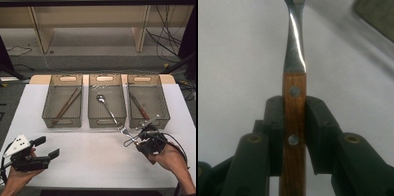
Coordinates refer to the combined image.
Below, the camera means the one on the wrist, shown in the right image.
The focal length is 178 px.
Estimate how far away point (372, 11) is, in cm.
14.5
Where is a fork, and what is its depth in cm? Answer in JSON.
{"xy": [293, 101], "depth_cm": 8.3}
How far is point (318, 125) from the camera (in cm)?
6.9
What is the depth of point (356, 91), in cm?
15.5
